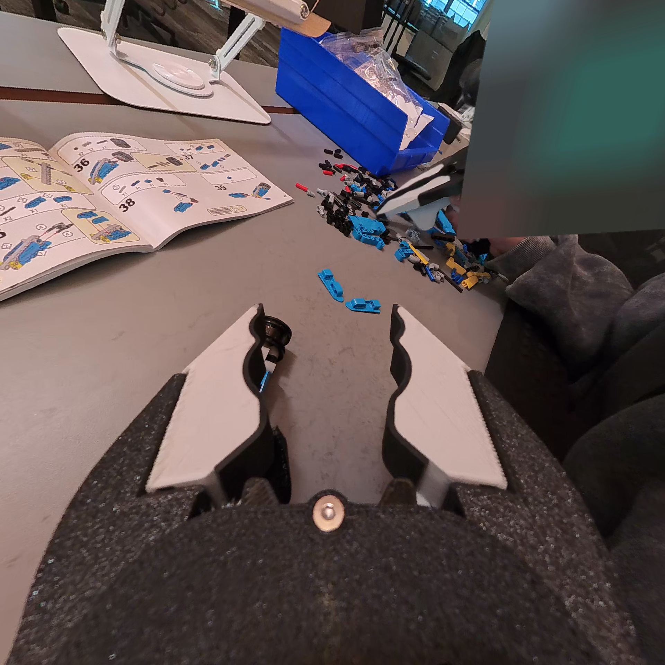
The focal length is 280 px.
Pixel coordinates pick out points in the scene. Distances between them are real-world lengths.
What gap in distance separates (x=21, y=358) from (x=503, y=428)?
227 mm

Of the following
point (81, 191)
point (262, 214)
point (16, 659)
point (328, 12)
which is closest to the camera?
point (16, 659)

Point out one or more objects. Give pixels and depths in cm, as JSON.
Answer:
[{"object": "grey tabletop", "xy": [108, 342], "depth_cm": 17.4}, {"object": "blue plastic bin", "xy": [352, 104], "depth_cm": 45.6}, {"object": "open printed instruction booklet", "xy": [126, 194], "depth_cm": 23.0}]

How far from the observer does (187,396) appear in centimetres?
8.1

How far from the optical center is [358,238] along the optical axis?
0.359m

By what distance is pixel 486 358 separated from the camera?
1.082 ft

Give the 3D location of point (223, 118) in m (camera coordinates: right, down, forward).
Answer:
(-0.153, -0.300, 0.391)

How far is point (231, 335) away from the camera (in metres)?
0.107

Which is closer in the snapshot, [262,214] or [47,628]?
[47,628]

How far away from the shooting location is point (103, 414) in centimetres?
15.3

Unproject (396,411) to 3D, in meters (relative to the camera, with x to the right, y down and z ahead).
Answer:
(0.018, 0.022, 0.077)

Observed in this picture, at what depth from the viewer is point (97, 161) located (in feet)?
0.768

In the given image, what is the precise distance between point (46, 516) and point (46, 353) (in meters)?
0.085

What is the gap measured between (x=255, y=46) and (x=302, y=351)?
3.920 metres

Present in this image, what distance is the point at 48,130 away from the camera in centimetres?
24.8

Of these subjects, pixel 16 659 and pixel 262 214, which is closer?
pixel 16 659

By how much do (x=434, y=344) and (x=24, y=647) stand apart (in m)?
0.112

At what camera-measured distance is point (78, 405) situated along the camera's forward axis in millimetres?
150
